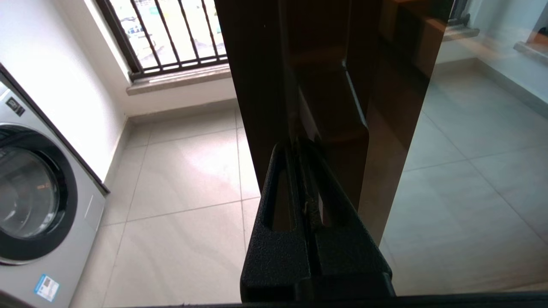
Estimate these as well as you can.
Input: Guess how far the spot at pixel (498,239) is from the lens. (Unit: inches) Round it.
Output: 47 inches.
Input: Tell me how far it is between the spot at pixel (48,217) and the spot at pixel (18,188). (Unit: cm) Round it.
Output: 16 centimetres.
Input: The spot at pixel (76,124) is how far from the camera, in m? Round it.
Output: 1.41 metres.
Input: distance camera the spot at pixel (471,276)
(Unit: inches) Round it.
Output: 44 inches.
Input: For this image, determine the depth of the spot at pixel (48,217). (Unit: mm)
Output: 1065 millimetres.
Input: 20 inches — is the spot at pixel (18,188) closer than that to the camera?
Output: Nope.
